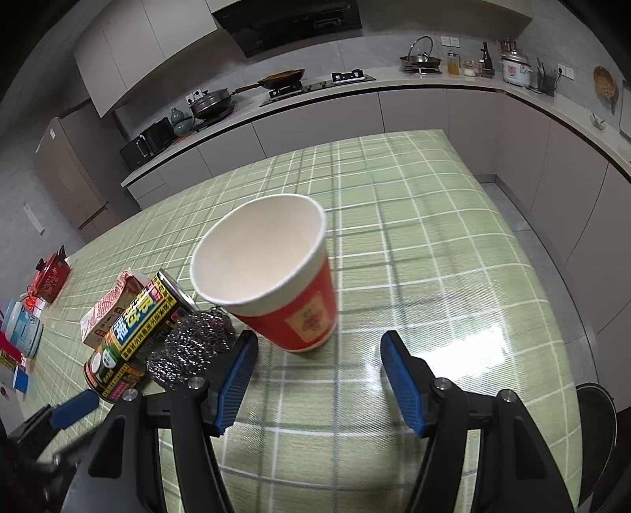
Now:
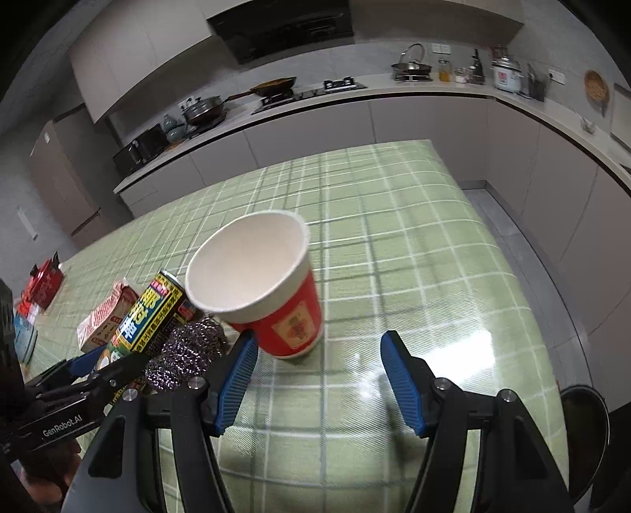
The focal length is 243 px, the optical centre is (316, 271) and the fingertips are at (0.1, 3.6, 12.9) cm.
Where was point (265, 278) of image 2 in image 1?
[278, 267]
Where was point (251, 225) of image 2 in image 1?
[263, 208]
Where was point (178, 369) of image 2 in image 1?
[180, 360]
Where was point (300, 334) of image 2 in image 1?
[314, 326]
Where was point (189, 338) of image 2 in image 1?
[193, 329]
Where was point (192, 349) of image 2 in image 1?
[196, 340]
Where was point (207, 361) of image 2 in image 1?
[212, 353]
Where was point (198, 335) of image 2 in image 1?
[204, 325]
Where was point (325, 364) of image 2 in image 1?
[339, 357]
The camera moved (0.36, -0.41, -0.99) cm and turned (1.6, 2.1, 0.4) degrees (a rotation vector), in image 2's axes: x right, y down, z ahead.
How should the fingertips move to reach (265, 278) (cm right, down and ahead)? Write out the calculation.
Match in image 1: (278, 267)
Lens distortion: small
With the camera's turn undone = (278, 267) rotated by (-1.6, -2.1, -0.4) degrees = (269, 274)
Shift in x = 269 - 265 = 4 px, too small to triangulate
Depth ≈ 13.9 cm
Right of the camera = (x - centre x) × depth / focal length = (265 - 316) × 13.9 / 243 = -2.9 cm
Down from the camera = (y - centre y) × depth / focal length = (278 - 271) × 13.9 / 243 = 0.4 cm
Offset = (right, down, depth) - fingertips = (-2.9, 0.4, 13.9) - (0.1, 3.6, 12.9) = (-3.0, -3.2, 1.0) cm
Would closing now pinch that exact spot? no
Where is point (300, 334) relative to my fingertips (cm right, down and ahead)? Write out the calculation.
Match in image 1: (314, 326)
Lens distortion: small
With the camera's turn undone = (314, 326) rotated by (-1.6, -2.1, -0.4) degrees = (305, 333)
Shift in x = 305 - 300 = 5 px, too small to triangulate
Depth ≈ 13.9 cm
Right of the camera = (x - centre x) × depth / focal length = (300 - 316) × 13.9 / 243 = -0.9 cm
Down from the camera = (y - centre y) × depth / focal length = (334 - 271) × 13.9 / 243 = 3.6 cm
Offset = (right, down, depth) - fingertips = (-0.9, 3.6, 13.9) - (0.1, 3.6, 12.9) = (-1.0, 0.0, 1.0) cm
Would closing now pinch that exact spot? maybe
